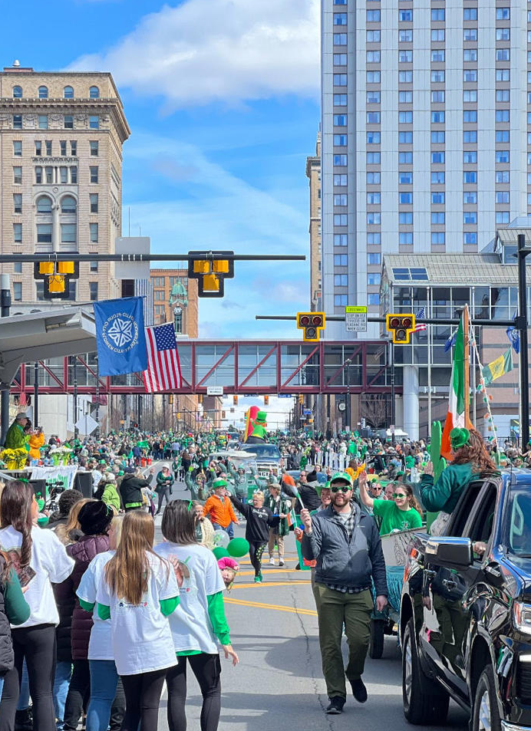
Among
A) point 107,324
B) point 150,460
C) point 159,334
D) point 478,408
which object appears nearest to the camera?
point 107,324

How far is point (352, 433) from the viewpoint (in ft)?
255

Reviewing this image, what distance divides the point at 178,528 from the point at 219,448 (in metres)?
60.9

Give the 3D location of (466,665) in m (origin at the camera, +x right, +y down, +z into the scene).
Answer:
(1.16, 1.74, 6.38)

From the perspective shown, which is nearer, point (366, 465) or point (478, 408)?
point (366, 465)

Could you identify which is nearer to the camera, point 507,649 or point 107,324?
point 507,649

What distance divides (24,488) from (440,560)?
2685mm

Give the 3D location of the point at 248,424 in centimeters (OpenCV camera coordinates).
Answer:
(-81, 276, 5130)

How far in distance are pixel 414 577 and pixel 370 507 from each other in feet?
13.1

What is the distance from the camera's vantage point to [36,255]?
20827 mm

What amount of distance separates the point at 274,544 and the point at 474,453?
46.4 feet

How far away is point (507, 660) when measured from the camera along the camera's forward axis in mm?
5441

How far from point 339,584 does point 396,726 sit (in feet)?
3.65

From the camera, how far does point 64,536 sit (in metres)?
8.09

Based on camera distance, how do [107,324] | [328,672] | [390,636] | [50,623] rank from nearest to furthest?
1. [50,623]
2. [328,672]
3. [390,636]
4. [107,324]

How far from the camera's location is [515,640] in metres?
5.41

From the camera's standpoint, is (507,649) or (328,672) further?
(328,672)

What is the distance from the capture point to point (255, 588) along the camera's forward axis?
17290mm

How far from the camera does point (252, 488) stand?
27.6m

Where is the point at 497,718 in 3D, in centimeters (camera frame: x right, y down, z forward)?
(116, 177, 552)

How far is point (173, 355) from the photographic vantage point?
28411mm

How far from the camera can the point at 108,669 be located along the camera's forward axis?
266 inches

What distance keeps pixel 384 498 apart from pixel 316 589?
27.8ft
